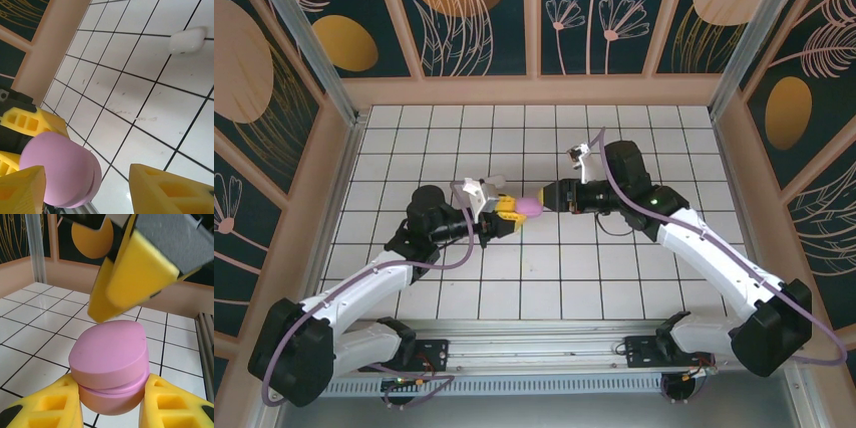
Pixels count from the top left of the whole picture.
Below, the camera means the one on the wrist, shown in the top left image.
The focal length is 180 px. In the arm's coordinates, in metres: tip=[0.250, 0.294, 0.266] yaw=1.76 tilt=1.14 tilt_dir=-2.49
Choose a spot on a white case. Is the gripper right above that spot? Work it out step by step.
White case: at (186, 40)
Going straight down, the gripper lands at: (210, 189)
Offset right in the image: about 0.044 m (as if seen from straight overhead; perspective puts the point's pixel left of the landing spot)
Offset up in the image: about 0.243 m
Image right, in the arm's axes = (cos(yaw), sin(yaw)) = (cos(1.76), sin(1.76)) = (-0.188, 0.982)
Image up, in the arm's axes = (-sin(yaw), cos(yaw)) = (-0.982, -0.188)
Move = offset right * image right + offset up * image up = 0.044 * (-0.188, 0.982) + 0.243 * (-0.982, -0.188) = (-0.247, -0.002) m
New position = tip + move = (0.250, 0.294) + (-0.247, -0.002) = (0.003, 0.292) m
Distance to move = sqrt((-0.247)^2 + (-0.002)^2) = 0.247 m
Lined up (within 0.02 m)? 0.247 >= 0.02, so no
